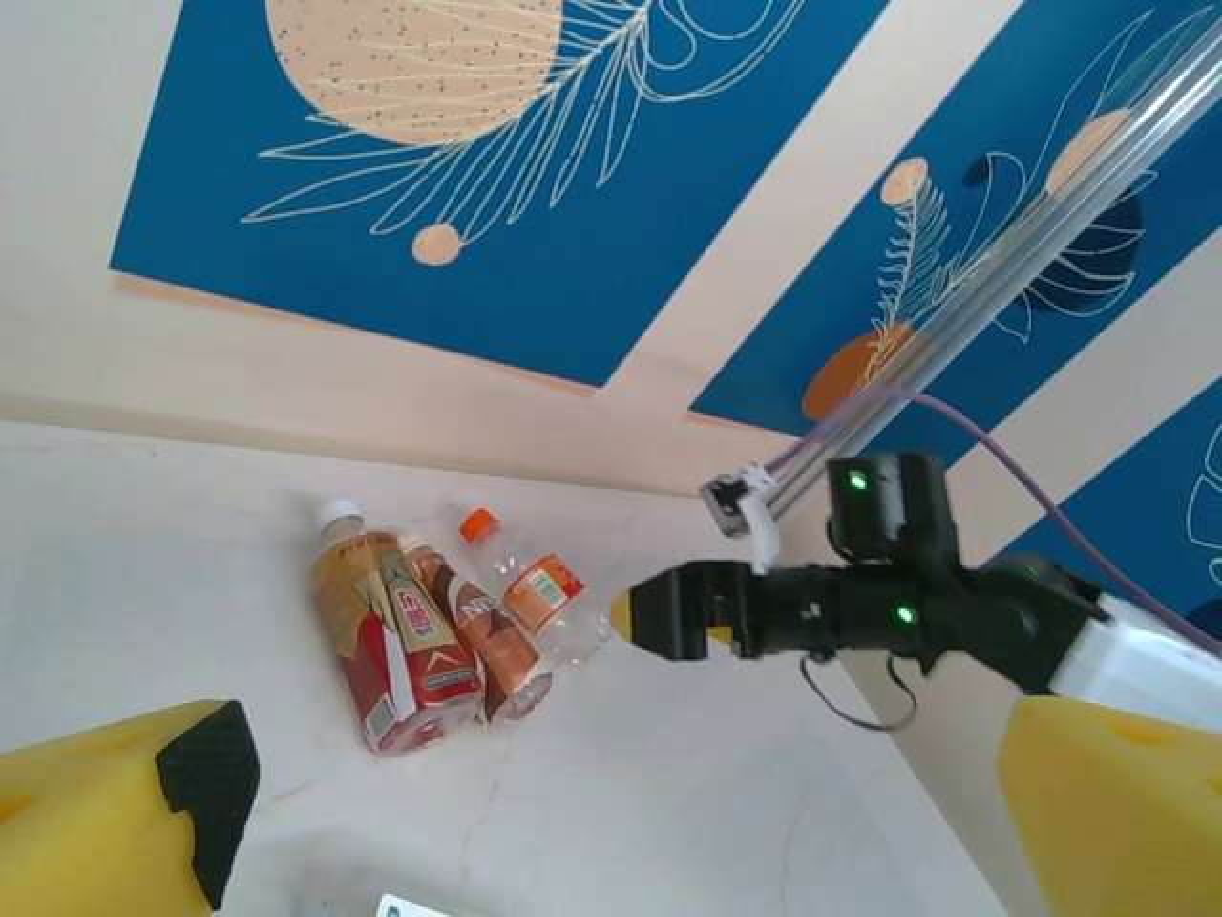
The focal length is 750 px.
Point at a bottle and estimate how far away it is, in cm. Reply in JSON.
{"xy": [413, 679], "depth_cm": 45.5}
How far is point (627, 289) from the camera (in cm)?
65.7
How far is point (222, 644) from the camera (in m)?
0.469
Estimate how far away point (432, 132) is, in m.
0.487
